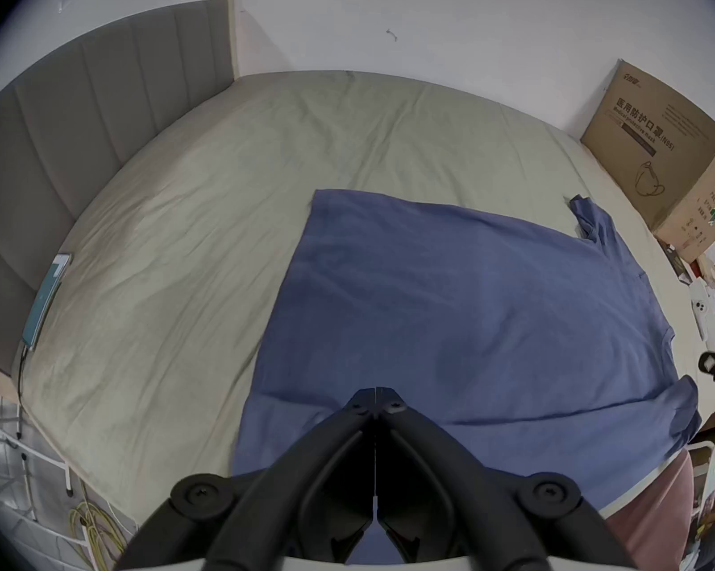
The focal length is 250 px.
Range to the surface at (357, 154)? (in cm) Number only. 36.2
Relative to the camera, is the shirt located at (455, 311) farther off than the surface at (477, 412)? yes
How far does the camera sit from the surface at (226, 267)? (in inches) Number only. 9.5
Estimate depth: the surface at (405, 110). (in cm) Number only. 49.4
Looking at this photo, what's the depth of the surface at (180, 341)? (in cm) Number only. 19.8
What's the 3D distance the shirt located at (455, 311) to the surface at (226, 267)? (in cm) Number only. 23.3
